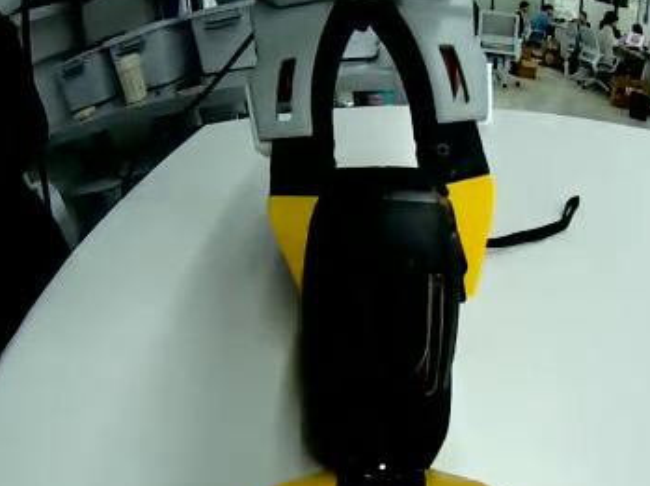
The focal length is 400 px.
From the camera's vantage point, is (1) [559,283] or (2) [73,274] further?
(2) [73,274]

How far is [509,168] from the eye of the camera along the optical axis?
1.036 feet

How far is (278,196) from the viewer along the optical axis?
0.459 feet

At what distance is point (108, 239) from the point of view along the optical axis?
0.298 metres

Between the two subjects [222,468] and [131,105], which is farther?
[131,105]

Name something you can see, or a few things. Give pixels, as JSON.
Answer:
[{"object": "case", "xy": [379, 319]}]

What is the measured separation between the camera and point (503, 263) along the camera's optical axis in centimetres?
20.9

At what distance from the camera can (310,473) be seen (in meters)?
0.125

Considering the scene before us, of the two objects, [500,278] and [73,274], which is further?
[73,274]

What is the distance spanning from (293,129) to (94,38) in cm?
258.7

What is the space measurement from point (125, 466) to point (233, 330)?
8.7 centimetres

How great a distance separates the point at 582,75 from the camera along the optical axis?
3906 millimetres

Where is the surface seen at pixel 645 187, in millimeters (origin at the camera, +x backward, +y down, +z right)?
(-279, -63, 296)

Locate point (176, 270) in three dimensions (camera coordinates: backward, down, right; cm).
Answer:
(-24.4, 1.6, -9.7)

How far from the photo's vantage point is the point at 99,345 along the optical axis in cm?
19.4

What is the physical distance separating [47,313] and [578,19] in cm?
646.6

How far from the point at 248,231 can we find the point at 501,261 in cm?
16.7

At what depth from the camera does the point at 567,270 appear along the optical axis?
0.196 meters
